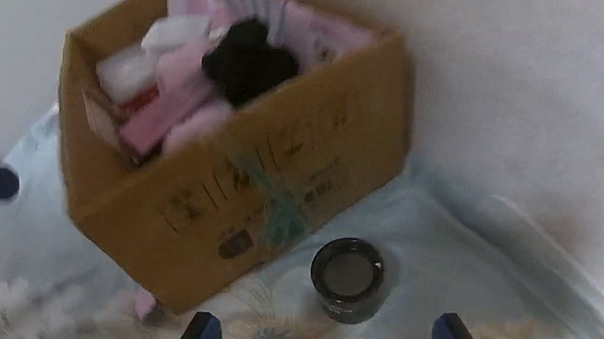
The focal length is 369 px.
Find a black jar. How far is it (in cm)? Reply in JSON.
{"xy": [347, 279], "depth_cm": 17.8}
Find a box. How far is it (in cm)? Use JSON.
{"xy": [262, 188], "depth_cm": 16.1}
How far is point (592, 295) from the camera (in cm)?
14.1
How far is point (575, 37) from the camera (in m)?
0.098
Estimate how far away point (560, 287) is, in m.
0.158
